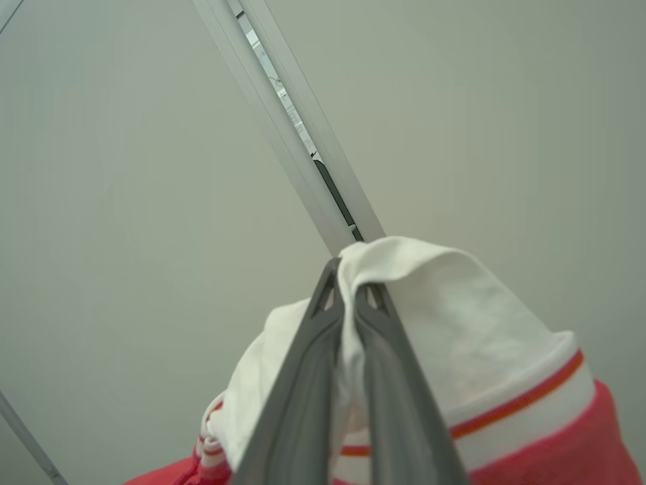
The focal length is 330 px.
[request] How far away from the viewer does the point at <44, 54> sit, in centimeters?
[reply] The point at <44, 54> sits about 53.3 cm away.
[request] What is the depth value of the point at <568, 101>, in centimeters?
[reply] Depth: 34.1 cm.
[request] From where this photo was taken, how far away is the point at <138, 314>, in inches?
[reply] It's roughly 24.2 in from the lens.
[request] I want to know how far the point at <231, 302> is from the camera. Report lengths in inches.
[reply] The depth is 21.4 in.
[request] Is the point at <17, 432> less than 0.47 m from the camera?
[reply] no
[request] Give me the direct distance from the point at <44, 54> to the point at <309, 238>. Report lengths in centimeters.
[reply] My estimate is 52.5 cm.
